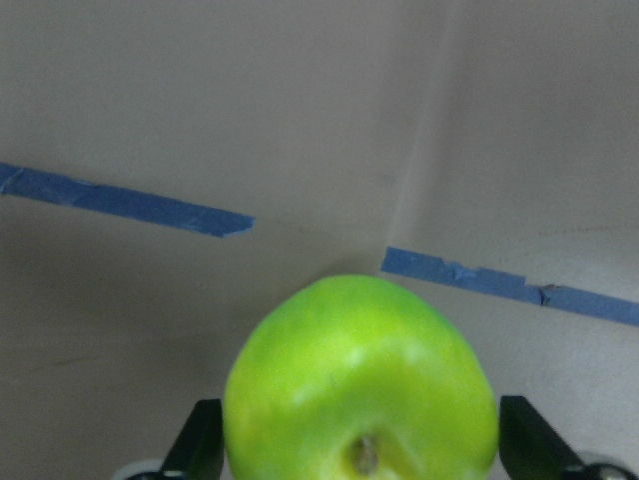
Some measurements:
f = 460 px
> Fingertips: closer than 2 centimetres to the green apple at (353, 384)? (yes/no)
no
